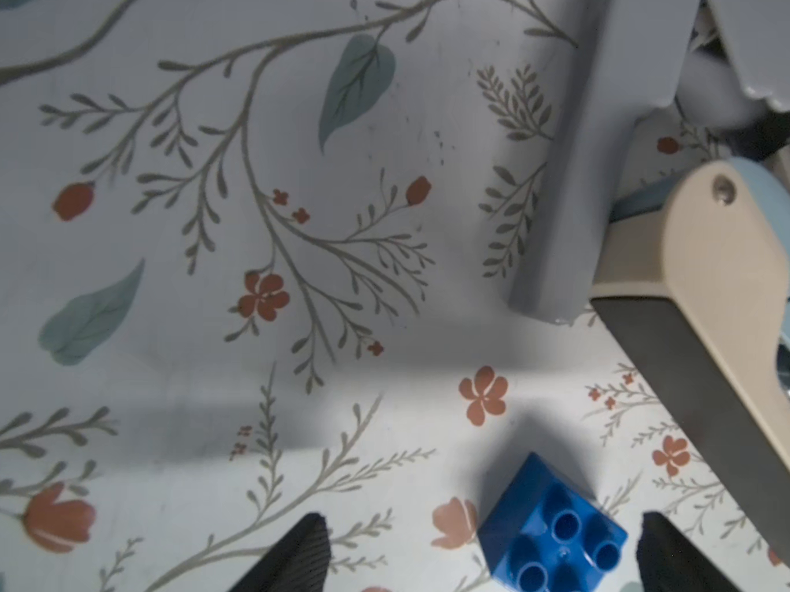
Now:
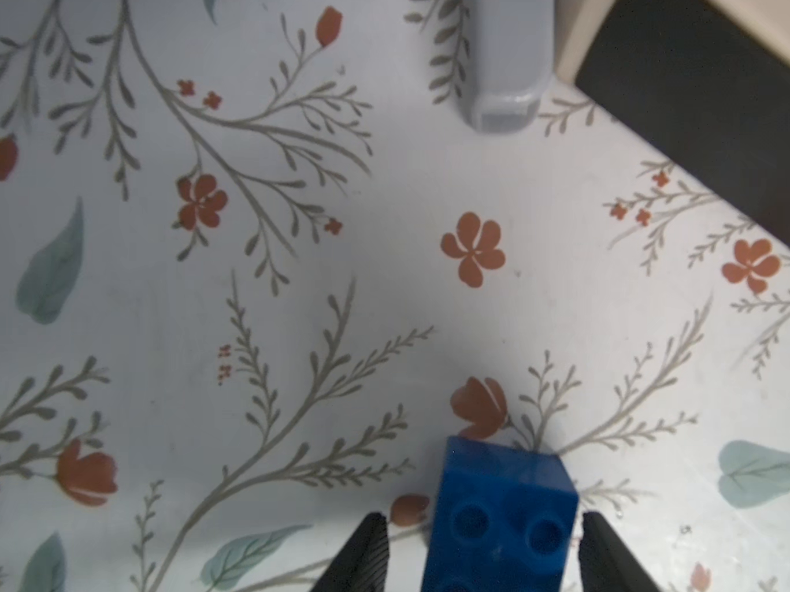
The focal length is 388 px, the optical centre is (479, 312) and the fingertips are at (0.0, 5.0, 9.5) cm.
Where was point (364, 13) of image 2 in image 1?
[449, 191]
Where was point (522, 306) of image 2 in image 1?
[508, 449]
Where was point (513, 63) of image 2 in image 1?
[562, 292]
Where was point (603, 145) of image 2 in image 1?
[595, 343]
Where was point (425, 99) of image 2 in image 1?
[477, 270]
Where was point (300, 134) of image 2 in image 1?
[369, 266]
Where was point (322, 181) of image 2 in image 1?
[377, 309]
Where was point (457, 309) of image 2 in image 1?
[458, 440]
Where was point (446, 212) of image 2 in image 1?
[469, 362]
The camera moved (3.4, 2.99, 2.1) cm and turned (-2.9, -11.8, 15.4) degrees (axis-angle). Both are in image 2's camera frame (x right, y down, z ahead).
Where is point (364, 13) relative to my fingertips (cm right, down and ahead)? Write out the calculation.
Match in image 1: (449, 191)
Lens distortion: small
With the camera's turn undone = (449, 191) rotated by (2.9, 11.8, -15.4) degrees = (494, 172)
Parallax in y = 172 - 13 = 159 px
Pixels from centre = 172 - 312 = -140 px
Depth = (focal length * move down - pixels from centre * move ahead) / parallax = (388 * 2.99 - (-140) * 2.1) / 159 = (1160.12 - (-294)) / 159 = 1454.12 / 159 = 9.1 cm
Right of the camera ≈ -2.7 cm
Down from the camera ≈ -6.6 cm
From the fingertips = (right, down, depth) - fingertips = (-2.7, -6.6, 9.1) - (0.0, 5.0, 9.5) = (-2.7, -11.6, -0.4) cm
Would the fingertips close on that exact spot? no
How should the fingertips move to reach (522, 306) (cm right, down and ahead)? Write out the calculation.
Match in image 1: (508, 449)
Lens distortion: small, but non-square pixels can throw off triangulation
Estimated depth ≈ 10.3 cm
Right of the camera = (x - centre x) * depth / focal length = (522 - 479) * 10.3 / 388 = 1.1 cm
Down from the camera = (y - centre y) * depth / focal length = (306 - 312) * 10.3 / 388 = -0.2 cm
From the fingertips = (right, down, depth) - fingertips = (1.1, -0.2, 10.3) - (0.0, 5.0, 9.5) = (1.1, -5.2, 0.8) cm
Would the fingertips close on that exact spot? no
